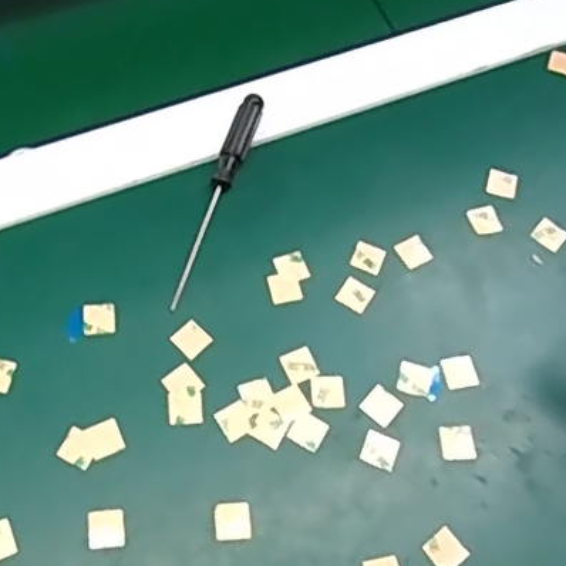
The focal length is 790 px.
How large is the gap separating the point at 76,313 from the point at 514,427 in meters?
0.218

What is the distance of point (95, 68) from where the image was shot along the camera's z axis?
0.483 m

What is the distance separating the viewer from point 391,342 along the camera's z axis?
0.403 metres

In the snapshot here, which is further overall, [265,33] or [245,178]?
[265,33]

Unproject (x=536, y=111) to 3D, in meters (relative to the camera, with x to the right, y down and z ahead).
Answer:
(0.147, -0.100, 0.479)

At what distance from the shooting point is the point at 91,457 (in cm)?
36.1

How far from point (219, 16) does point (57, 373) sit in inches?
9.28

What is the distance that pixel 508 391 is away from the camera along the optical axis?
401 millimetres

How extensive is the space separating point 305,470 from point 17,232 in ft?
0.628

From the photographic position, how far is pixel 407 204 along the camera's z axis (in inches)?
17.22

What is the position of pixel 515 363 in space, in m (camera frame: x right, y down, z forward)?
(0.114, 0.039, 0.410)

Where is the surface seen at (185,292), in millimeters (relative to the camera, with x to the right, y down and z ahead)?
(-50, 5, 400)

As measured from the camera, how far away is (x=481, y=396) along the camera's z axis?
0.398 m

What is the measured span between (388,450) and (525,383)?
0.260 feet

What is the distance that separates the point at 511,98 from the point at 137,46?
22.6 cm

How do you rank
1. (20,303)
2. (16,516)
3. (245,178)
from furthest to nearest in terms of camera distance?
(245,178) > (20,303) > (16,516)

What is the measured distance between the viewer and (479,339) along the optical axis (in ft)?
1.350

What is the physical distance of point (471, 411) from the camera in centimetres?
39.4

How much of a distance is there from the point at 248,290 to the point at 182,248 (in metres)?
0.041

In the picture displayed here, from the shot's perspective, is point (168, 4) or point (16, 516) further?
point (168, 4)

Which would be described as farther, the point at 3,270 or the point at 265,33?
the point at 265,33

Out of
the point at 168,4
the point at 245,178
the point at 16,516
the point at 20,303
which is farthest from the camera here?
the point at 168,4

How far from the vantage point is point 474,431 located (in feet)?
1.278
